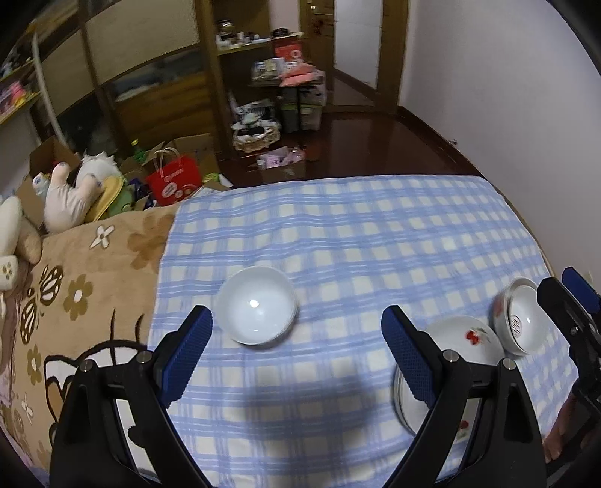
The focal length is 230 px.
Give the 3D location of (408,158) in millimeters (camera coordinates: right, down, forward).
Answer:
(772, -597, 1402)

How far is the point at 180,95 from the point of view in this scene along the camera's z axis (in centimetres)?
98.6

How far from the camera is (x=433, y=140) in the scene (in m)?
1.51

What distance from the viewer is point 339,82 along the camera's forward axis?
5.313 ft

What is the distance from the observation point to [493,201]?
1.468ft

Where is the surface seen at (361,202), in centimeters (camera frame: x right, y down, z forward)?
(13.0, -8.5, 45.5)

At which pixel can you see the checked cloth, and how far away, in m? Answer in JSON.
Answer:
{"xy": [338, 233], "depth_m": 0.407}

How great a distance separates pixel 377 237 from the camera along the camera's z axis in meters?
0.40

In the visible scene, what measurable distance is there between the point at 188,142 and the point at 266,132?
1.434 ft

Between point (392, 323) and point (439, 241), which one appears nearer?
point (392, 323)

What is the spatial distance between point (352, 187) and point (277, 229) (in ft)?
0.63

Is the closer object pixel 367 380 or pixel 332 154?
pixel 367 380

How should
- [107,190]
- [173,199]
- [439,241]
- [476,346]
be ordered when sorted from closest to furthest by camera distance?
[476,346] < [439,241] < [107,190] < [173,199]

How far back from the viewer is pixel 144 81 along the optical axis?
34.06 inches

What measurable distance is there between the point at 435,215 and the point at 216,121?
4.006 feet

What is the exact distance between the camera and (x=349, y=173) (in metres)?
1.26

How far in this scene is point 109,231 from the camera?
1.439 ft

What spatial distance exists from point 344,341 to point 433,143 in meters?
1.87

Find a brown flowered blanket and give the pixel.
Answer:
(82, 285)
